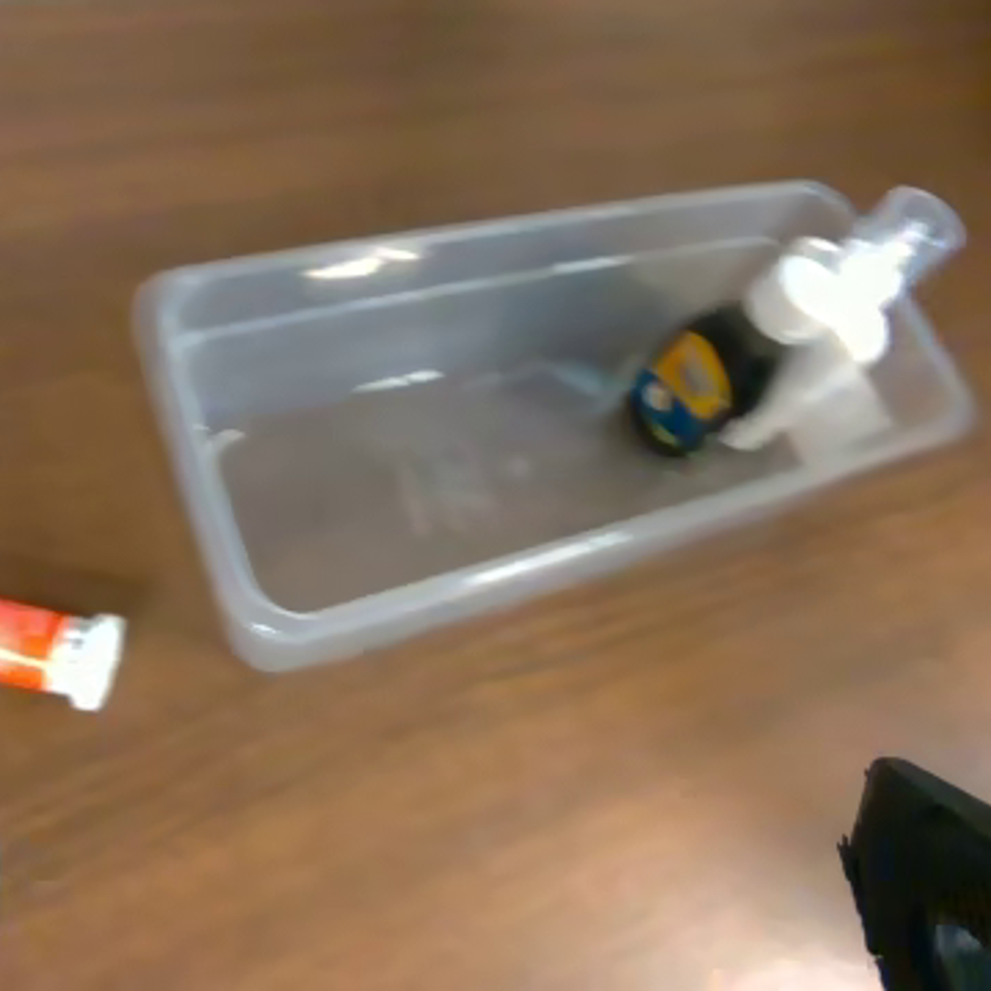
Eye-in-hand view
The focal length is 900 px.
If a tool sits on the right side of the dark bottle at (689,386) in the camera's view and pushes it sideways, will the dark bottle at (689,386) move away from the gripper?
no
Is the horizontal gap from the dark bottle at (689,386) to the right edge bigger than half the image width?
no
